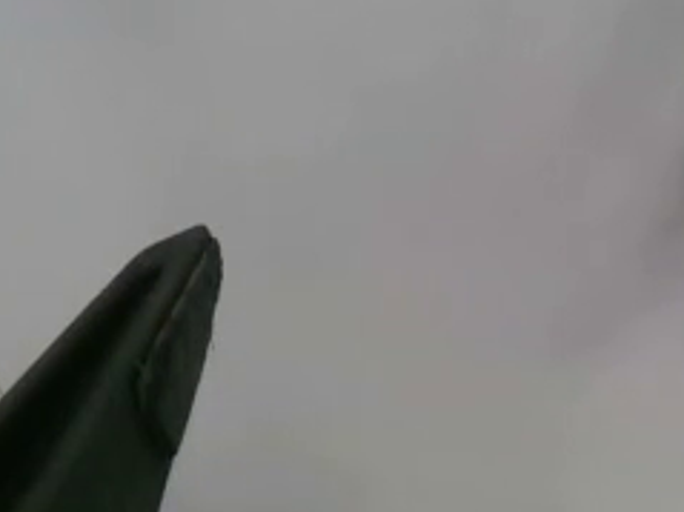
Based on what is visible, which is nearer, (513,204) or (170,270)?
(170,270)

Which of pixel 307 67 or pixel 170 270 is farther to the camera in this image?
pixel 307 67

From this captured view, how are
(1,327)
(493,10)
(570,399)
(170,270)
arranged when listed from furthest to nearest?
(1,327) → (570,399) → (493,10) → (170,270)

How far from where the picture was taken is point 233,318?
381 mm

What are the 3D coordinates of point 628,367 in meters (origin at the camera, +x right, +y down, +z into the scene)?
(0.094, 0.037, 0.295)

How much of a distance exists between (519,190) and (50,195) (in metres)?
0.20

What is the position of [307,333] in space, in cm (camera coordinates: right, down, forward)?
(-1.2, 3.0, 36.3)

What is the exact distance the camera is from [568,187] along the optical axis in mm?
263

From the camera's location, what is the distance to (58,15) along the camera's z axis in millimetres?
321

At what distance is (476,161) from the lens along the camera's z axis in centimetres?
27.3

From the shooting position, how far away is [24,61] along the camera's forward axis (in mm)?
344

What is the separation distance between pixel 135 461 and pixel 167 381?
1.0 cm

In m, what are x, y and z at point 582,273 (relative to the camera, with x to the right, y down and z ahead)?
(0.074, 0.005, 0.280)

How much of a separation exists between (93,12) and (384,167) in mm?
104

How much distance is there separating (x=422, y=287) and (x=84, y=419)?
230 millimetres

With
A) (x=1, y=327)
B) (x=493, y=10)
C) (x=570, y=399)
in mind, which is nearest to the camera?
(x=493, y=10)

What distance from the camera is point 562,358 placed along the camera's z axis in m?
0.31

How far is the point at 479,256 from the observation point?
29.6cm

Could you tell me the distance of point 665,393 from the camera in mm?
294

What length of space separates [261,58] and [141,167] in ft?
0.27

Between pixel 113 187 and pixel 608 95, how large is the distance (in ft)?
0.65

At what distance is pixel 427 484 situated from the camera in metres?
0.39

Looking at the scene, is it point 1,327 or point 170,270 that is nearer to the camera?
point 170,270
